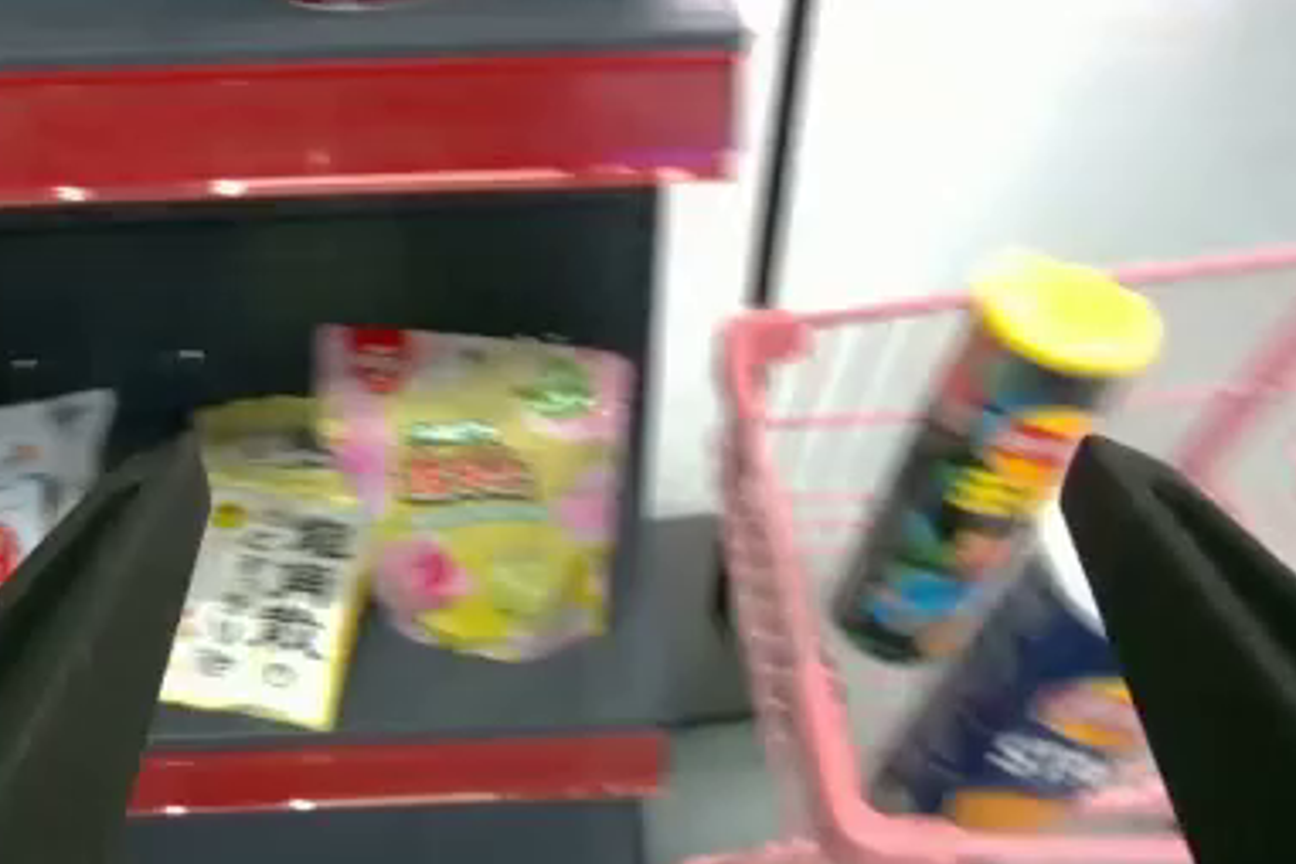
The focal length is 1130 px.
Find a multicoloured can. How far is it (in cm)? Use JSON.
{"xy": [1066, 331], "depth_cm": 45.0}
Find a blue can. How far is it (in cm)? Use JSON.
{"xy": [1018, 736], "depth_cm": 39.0}
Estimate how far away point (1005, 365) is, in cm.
46.0
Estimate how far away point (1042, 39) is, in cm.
242.1
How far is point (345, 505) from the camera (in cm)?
77.0
